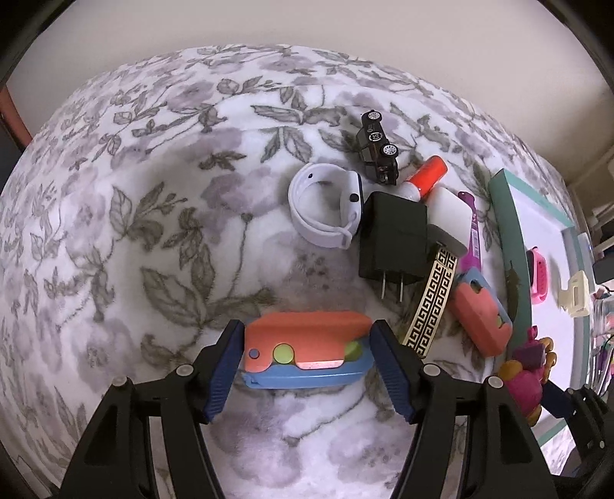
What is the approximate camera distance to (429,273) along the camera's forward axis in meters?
0.142

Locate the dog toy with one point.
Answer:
[526,380]

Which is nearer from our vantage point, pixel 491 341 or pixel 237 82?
pixel 491 341

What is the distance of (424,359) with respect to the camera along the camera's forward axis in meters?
0.136

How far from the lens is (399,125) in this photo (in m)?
0.206

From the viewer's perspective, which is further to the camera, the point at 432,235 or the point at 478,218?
the point at 478,218

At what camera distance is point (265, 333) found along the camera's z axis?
0.112 metres

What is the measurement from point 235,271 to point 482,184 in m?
0.266

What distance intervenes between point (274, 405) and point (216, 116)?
0.249m

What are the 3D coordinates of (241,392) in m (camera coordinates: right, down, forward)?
(-0.038, 0.076, 0.121)

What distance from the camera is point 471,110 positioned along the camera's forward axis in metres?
0.259

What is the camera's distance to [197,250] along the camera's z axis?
145mm

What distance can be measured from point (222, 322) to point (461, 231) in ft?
0.566

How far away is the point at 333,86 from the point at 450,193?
0.182 m

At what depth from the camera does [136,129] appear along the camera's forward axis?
180 millimetres

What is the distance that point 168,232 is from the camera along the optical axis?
147 millimetres

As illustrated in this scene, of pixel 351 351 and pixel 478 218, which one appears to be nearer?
pixel 351 351

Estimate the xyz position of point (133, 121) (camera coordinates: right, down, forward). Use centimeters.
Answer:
(-20.5, -16.9, 18.5)
